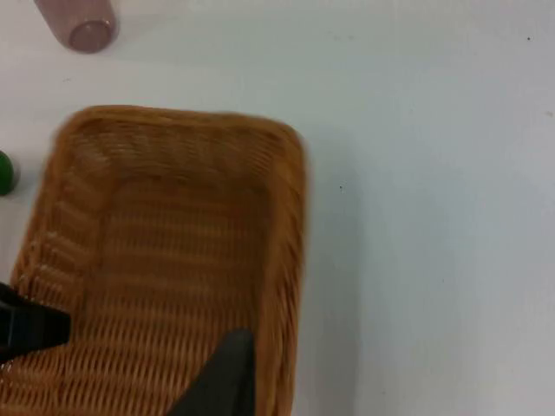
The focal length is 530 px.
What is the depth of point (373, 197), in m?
0.460
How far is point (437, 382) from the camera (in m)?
0.389
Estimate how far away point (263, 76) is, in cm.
52.5
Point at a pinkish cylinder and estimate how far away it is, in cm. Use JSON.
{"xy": [81, 23], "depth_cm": 51.2}
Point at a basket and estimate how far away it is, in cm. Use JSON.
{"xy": [165, 237], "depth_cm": 44.3}
